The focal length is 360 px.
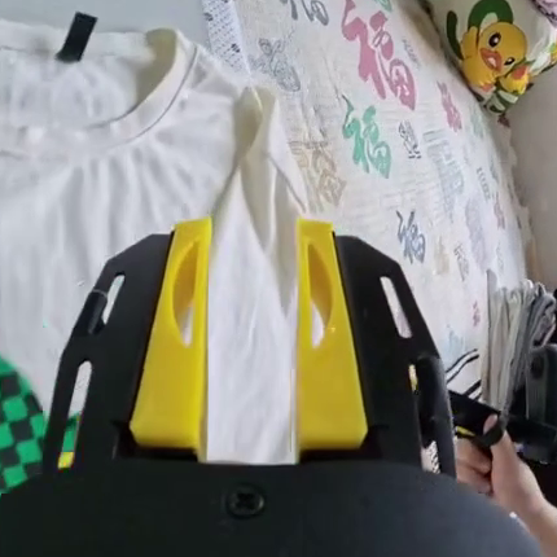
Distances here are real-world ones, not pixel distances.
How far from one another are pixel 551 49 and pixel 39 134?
1019mm

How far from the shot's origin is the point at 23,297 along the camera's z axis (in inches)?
6.35

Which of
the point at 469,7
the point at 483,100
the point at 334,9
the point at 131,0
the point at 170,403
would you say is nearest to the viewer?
the point at 170,403

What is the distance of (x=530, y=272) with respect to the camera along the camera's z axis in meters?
1.02

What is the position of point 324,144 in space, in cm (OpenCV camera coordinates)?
(4.8, -13.4, 34.8)

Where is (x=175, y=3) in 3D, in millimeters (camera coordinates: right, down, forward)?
(-83, -221, 231)

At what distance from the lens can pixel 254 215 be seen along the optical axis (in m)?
0.27

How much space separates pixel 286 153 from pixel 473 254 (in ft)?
1.55

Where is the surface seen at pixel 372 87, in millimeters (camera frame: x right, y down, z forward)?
(129, -248, 428)

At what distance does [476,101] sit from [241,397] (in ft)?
3.28

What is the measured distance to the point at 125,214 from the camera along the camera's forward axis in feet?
0.66

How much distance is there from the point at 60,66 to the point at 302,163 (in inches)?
8.63

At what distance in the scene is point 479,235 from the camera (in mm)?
660

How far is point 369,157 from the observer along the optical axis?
400mm

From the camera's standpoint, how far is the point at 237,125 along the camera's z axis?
0.856ft

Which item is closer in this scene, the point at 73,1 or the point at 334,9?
the point at 73,1

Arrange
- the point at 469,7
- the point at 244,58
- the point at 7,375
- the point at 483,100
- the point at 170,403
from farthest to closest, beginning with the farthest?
the point at 483,100, the point at 469,7, the point at 244,58, the point at 7,375, the point at 170,403

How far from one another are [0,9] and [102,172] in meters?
0.13

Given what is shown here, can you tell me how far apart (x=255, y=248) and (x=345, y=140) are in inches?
7.29

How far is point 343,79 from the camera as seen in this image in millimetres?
386

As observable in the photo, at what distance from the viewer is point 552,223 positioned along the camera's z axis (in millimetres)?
1065

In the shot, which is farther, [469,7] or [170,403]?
[469,7]
